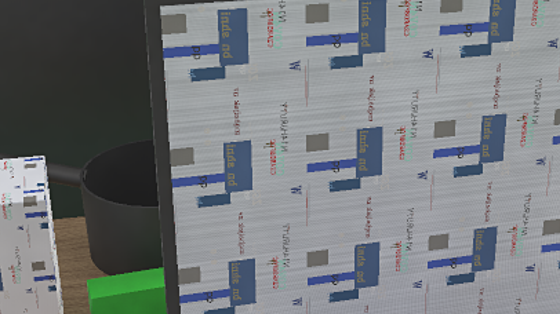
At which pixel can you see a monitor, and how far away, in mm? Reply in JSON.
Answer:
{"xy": [477, 165], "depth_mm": 792}

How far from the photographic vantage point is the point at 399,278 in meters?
0.819

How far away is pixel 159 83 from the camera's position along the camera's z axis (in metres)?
0.715

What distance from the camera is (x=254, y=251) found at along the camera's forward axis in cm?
78.2

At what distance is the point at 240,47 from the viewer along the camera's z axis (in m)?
0.716

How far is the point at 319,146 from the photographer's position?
0.758 meters

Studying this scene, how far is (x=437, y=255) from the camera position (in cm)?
81.8

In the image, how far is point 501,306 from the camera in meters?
0.852
